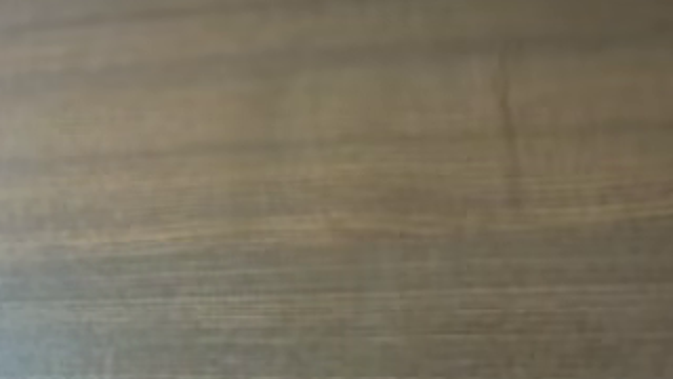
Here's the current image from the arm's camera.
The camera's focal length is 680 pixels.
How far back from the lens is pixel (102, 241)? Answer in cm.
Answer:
About 27.3 cm
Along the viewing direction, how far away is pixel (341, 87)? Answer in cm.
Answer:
About 31.8 cm
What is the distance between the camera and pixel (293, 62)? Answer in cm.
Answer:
About 33.3 cm
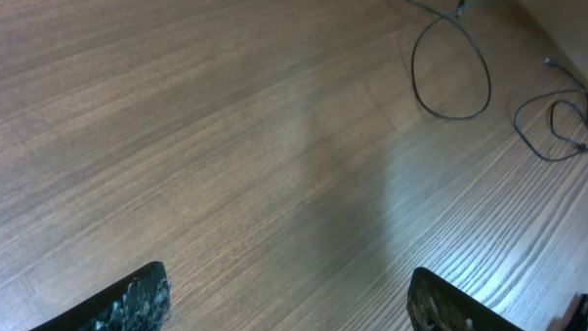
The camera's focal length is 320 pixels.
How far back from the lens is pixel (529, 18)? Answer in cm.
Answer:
About 65.7 cm
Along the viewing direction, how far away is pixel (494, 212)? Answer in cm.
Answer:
About 45.9 cm
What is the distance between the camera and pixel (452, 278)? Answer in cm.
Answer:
About 40.2 cm
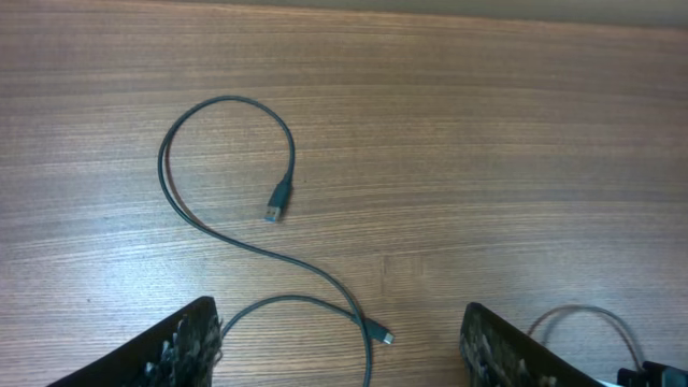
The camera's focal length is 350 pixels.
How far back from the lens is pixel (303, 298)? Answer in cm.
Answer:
About 31.5 cm
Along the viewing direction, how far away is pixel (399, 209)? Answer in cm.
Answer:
About 34.9 cm
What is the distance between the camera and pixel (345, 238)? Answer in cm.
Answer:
About 33.6 cm
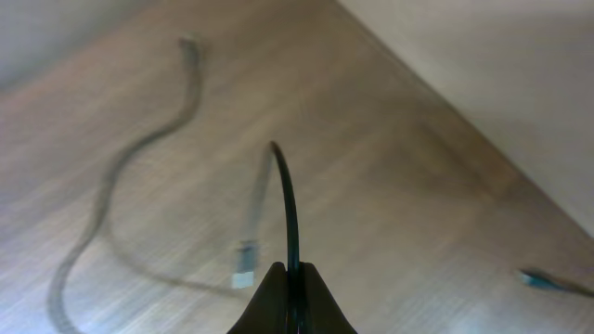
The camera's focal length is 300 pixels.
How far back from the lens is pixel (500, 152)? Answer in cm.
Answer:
About 29.6 cm
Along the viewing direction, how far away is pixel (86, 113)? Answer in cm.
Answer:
About 28.9 cm
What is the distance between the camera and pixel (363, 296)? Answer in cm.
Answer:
About 25.8 cm
